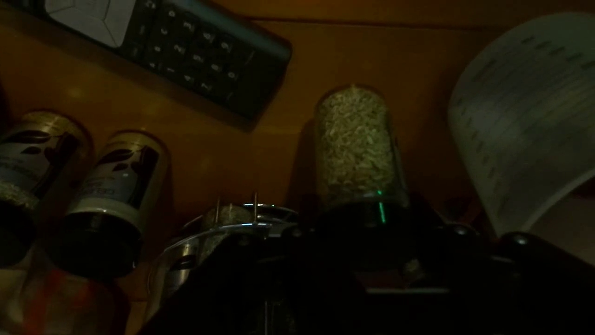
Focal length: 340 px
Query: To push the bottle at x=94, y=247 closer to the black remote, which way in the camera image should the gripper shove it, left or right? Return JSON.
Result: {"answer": "right"}
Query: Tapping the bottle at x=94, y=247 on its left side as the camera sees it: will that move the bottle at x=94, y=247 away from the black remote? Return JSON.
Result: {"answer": "no"}
